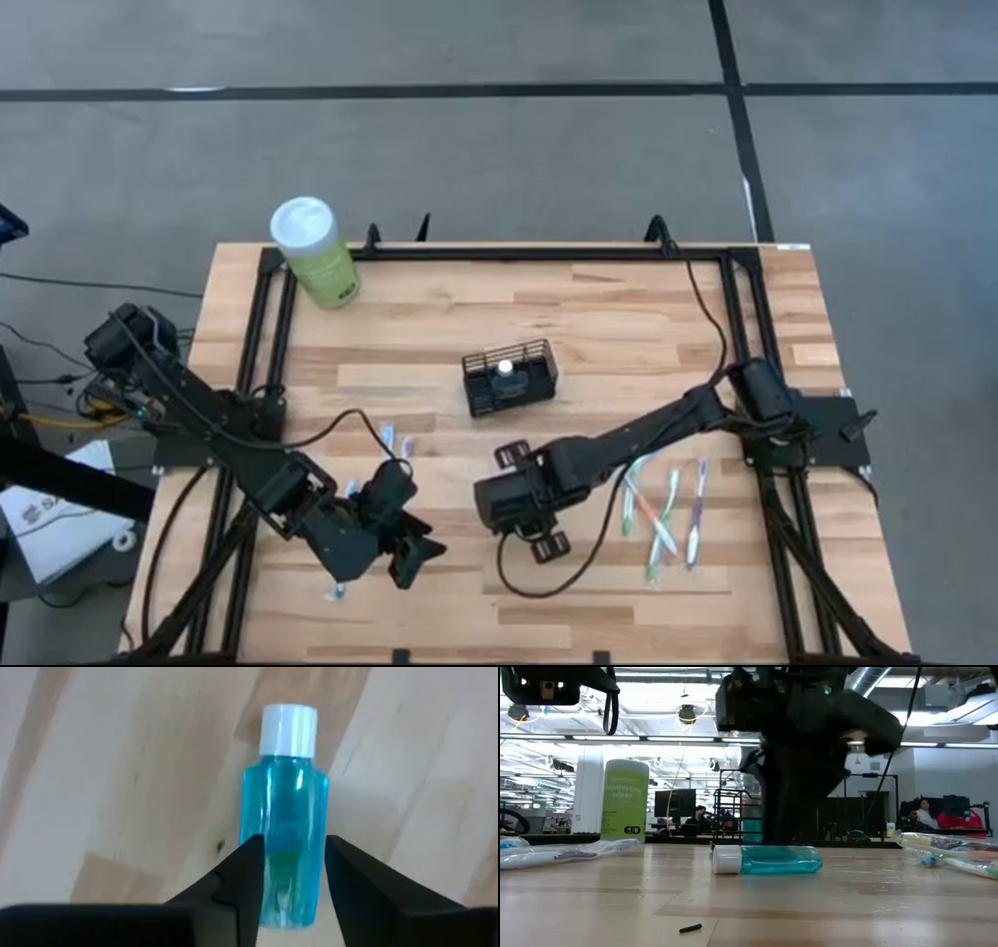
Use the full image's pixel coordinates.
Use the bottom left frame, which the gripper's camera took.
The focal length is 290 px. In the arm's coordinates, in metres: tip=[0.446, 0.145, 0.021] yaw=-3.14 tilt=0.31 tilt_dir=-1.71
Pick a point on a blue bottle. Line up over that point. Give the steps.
Blue bottle: pixel (286, 849)
Where the gripper would land: (294, 844)
Error right in the image ~ -0.004 m
Error up in the image ~ -0.002 m
Image right, in the arm's axes = (cos(yaw), sin(yaw)) = (cos(-3.14), sin(-3.14)) = (-1.000, -0.002)
Image up, in the arm's axes = (-sin(yaw), cos(yaw)) = (0.002, -1.000)
Move = error right * image right + error up * image up = -0.004 * (-1.000, -0.002) + (-0.002) * (0.002, -1.000) = (0.004, 0.002) m
New position = tip + move = (0.446, 0.145) + (0.004, 0.002) = (0.450, 0.147) m
Length of the move = sqrt(0.004**2 + 0.002**2) = 0.004 m
Lined up before moving (within 0.02 m)? 0.004 < 0.02, so yes
